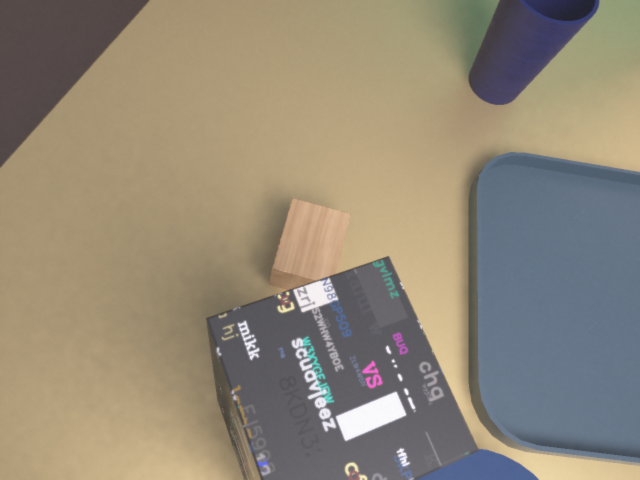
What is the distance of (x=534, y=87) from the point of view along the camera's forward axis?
20.22 inches

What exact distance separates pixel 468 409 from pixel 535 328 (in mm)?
79

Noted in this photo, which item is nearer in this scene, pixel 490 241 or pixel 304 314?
pixel 304 314

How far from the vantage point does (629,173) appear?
470mm

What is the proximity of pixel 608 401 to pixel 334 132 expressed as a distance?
279mm

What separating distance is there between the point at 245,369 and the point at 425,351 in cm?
6.2

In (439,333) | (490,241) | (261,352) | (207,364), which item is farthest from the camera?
(490,241)

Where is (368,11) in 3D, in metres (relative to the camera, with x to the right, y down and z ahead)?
(0.043, -0.202, 0.521)

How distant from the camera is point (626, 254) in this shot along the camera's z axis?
1.498ft

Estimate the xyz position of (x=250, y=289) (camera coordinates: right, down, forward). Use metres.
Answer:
(-0.048, 0.034, 0.407)

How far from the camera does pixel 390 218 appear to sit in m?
0.443

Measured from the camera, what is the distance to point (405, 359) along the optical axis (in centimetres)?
20.1

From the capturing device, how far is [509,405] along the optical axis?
39.7 centimetres

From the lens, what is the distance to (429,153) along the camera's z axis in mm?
471

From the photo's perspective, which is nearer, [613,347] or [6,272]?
[6,272]

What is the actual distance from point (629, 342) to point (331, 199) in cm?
24.1

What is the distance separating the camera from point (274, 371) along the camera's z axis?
193 mm
